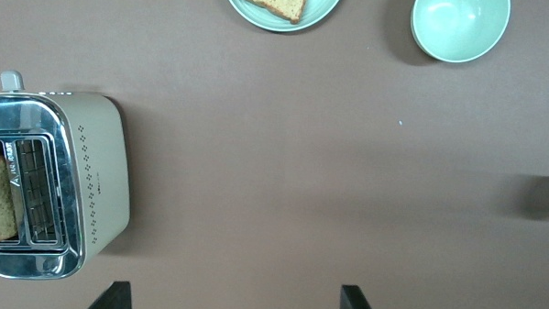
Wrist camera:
<question>how much further does the gripper need to advance to be level with the toaster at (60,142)
[cm] No need to be exact. Don't use digits.</question>
<answer>Twenty-eight centimetres</answer>
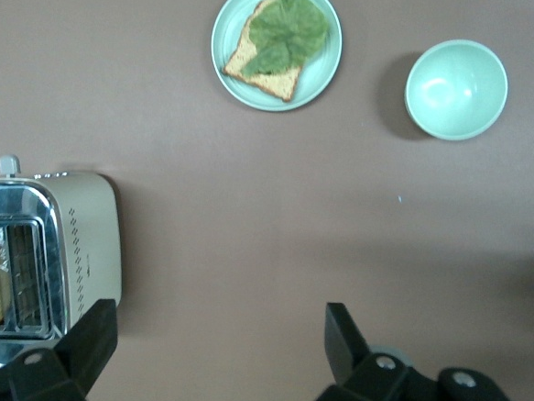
<question>how much further does the gripper need to advance to be level with the toaster
[cm] No need to be exact. Don't use digits.</question>
<answer>Twenty-seven centimetres</answer>
